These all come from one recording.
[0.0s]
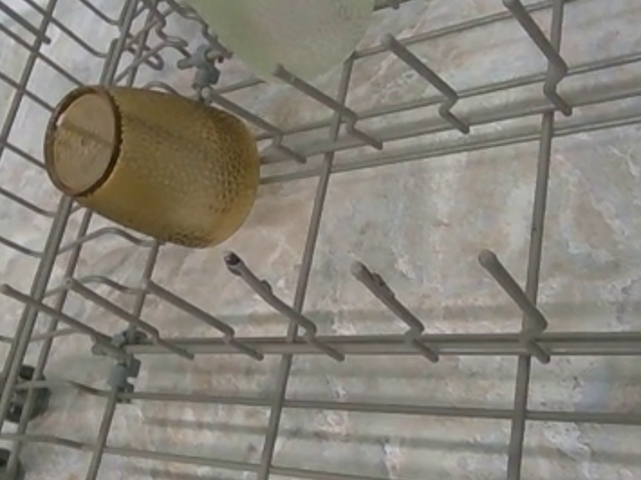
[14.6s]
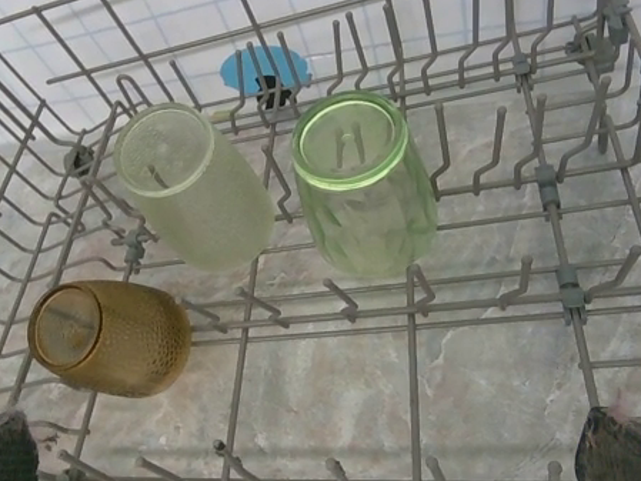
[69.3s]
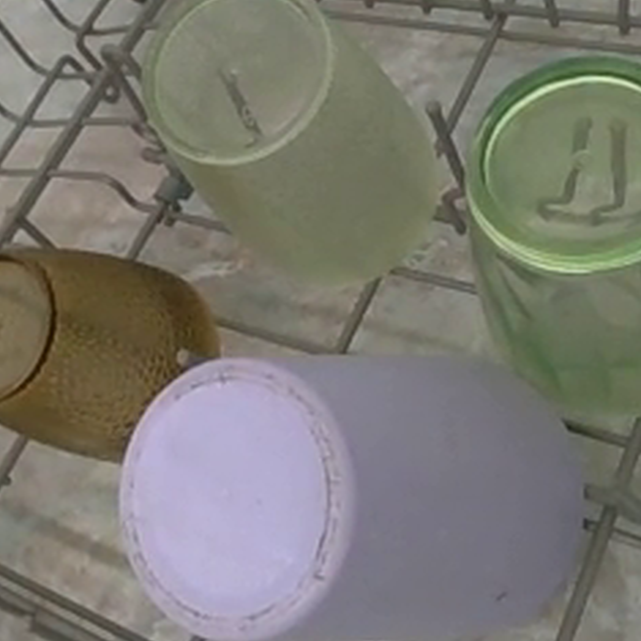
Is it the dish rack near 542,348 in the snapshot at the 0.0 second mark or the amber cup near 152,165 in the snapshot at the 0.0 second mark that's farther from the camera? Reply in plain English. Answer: Farther: the amber cup
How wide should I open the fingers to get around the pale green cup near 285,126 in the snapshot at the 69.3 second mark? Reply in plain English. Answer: It's about 6.8 cm across.
